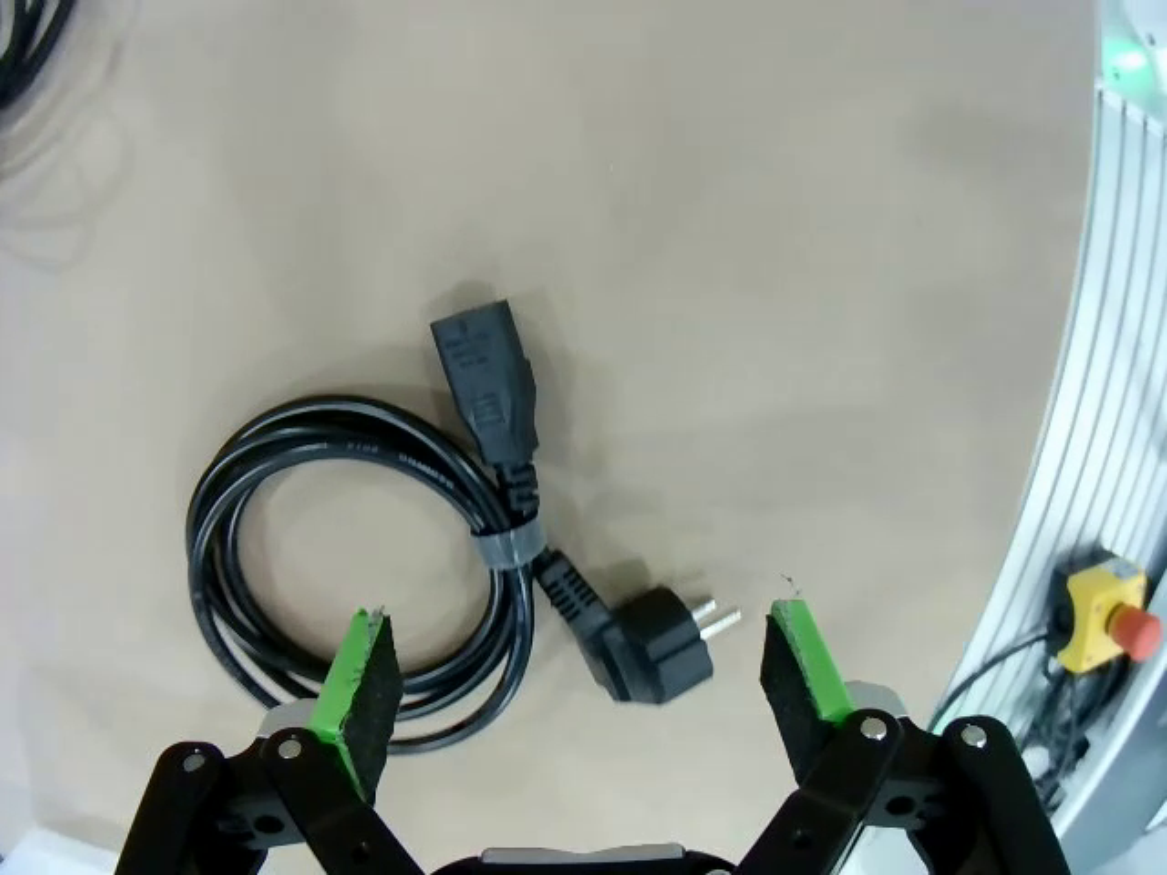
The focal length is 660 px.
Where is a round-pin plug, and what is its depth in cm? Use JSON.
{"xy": [653, 642], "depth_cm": 20.1}
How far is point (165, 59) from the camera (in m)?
0.150
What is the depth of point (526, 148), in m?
0.175
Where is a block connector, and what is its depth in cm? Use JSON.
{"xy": [484, 374], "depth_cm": 18.0}
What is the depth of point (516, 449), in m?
0.186
